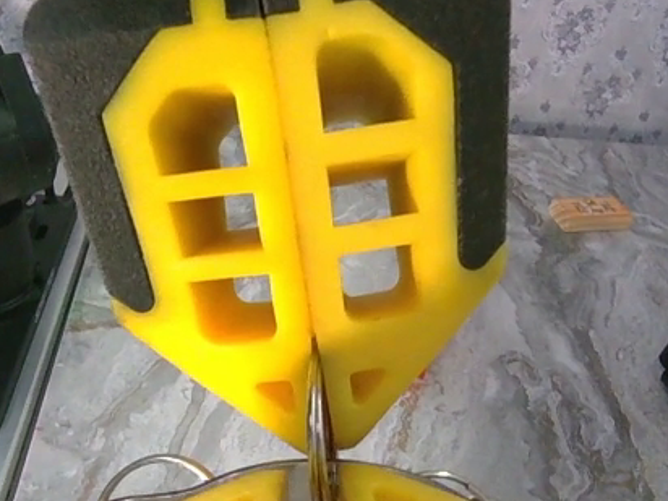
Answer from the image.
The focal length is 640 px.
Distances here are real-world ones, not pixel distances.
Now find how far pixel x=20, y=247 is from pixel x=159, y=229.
Roughly 0.308 meters
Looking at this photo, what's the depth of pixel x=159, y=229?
Roughly 0.076 meters
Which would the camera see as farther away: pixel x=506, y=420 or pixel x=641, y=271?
Pixel x=641, y=271
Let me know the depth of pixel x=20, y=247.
Roughly 0.343 meters
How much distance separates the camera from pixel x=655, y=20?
Roughly 0.640 meters
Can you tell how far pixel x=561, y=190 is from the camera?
Roughly 0.574 meters
